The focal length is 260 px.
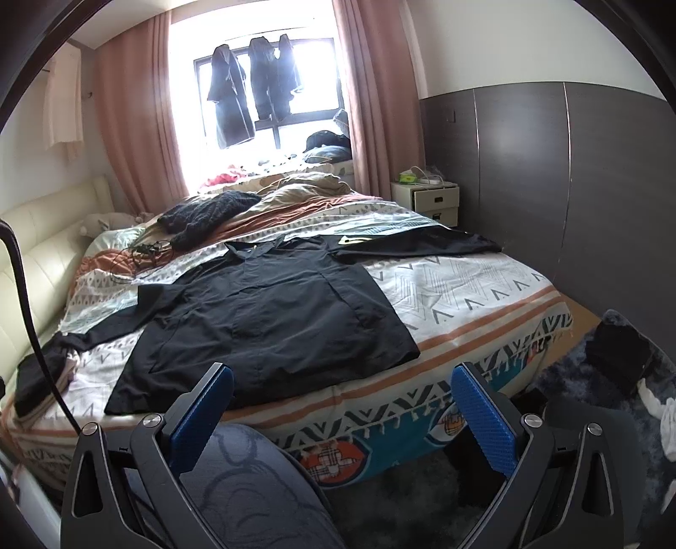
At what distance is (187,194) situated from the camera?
155.7 cm

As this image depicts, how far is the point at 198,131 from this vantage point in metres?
2.05

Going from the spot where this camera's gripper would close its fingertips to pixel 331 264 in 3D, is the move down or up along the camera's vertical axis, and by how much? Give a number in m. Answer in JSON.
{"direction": "up", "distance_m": 0.110}

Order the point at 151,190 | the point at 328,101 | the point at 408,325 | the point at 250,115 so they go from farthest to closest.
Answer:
the point at 328,101 → the point at 250,115 → the point at 151,190 → the point at 408,325

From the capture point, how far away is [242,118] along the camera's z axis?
1.74m

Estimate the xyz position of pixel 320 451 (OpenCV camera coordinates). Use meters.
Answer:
(-0.035, 0.284, 0.403)

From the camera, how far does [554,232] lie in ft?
3.47

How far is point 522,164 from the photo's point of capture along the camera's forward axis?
110.2cm

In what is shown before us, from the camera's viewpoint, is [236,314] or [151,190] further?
[151,190]

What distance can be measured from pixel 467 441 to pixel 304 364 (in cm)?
54.5

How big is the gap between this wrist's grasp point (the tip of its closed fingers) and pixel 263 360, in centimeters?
29.6

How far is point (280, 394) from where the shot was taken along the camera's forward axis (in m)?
0.34

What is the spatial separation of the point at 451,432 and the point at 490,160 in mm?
1616

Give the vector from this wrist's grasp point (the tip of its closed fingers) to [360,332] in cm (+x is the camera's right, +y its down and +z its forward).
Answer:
(3.3, 3.1, 29.9)

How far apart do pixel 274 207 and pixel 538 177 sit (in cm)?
145.9

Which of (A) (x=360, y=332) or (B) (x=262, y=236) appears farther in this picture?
(B) (x=262, y=236)

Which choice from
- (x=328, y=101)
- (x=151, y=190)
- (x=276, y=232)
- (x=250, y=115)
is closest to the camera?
(x=276, y=232)

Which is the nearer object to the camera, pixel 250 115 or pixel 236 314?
pixel 236 314

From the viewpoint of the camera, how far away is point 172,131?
128.7cm

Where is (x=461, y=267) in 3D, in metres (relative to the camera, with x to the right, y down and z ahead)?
(0.303, -0.063, 0.599)

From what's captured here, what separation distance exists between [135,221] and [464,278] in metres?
1.95

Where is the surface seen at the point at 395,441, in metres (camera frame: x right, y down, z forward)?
(0.107, 0.285, 0.435)

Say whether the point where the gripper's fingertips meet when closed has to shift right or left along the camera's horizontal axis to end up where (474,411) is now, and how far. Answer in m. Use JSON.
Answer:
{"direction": "right", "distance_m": 0.054}

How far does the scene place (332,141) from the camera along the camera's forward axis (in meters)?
1.96

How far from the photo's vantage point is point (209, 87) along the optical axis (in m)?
1.43

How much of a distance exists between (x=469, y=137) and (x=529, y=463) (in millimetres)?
1958

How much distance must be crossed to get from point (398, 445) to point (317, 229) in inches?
31.42
